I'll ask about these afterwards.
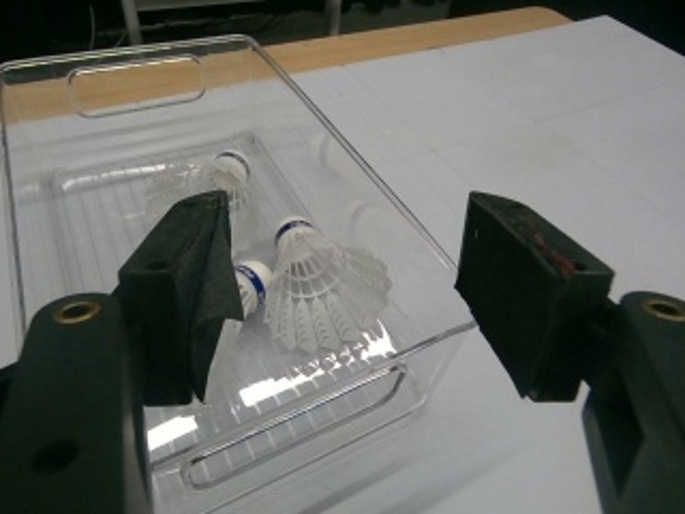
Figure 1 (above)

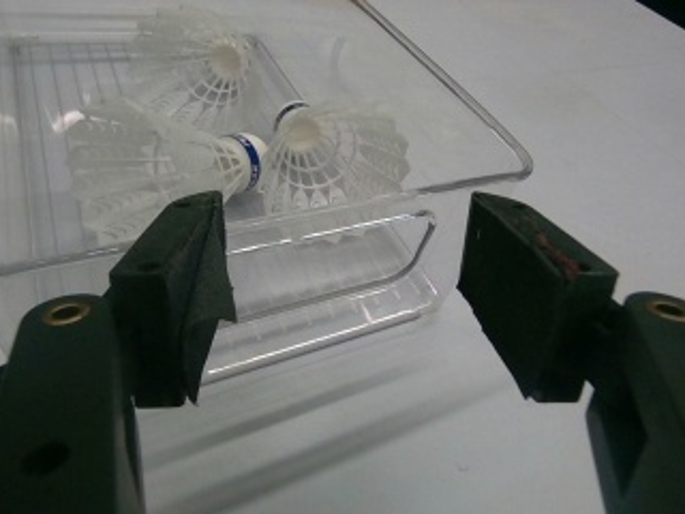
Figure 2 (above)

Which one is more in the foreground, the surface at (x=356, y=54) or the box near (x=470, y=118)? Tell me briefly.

The box near (x=470, y=118).

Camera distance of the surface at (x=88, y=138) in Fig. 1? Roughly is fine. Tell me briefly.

Approximately 340 mm.

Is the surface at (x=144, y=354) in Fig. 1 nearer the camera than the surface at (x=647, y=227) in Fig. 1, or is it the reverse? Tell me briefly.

The surface at (x=144, y=354) in Fig. 1 is closer to the camera.

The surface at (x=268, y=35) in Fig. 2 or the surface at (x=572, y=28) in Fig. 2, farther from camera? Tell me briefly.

The surface at (x=572, y=28) in Fig. 2 is the more distant one.

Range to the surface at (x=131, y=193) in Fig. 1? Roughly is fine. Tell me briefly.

I'd say 306 mm.

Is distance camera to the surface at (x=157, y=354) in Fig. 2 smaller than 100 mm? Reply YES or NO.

YES.

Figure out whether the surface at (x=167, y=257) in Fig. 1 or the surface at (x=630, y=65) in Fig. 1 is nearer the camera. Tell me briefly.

Looks like the surface at (x=167, y=257) in Fig. 1.

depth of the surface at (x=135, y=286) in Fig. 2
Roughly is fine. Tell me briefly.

Maybe 73 mm.

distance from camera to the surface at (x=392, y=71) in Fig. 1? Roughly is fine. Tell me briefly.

It's about 462 mm away.

